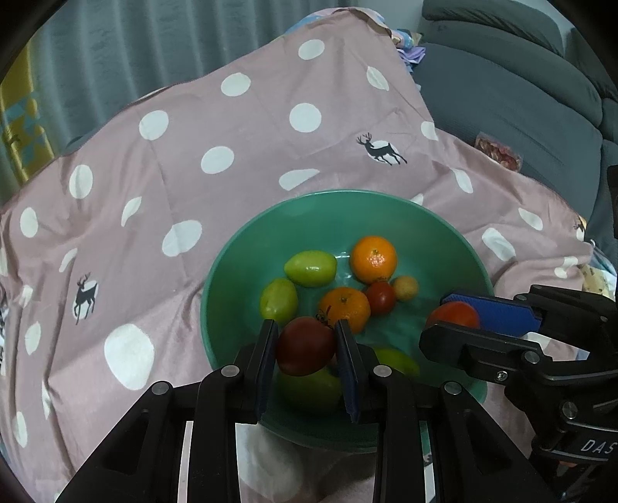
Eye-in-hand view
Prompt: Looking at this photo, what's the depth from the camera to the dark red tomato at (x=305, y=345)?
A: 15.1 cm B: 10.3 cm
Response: B

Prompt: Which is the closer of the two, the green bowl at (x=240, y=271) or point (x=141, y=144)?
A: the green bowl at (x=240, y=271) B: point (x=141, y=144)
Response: A

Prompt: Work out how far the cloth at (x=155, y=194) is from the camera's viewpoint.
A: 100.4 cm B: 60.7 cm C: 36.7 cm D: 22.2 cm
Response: C

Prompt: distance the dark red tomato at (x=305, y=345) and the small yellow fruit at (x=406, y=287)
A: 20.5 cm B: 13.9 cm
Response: B

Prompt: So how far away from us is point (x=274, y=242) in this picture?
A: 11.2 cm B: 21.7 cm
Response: B

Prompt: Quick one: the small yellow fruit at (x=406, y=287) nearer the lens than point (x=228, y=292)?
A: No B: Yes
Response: A

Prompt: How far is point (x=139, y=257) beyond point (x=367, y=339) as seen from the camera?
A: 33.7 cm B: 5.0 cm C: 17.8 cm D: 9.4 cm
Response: D

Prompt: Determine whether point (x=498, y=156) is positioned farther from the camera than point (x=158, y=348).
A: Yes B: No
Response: A

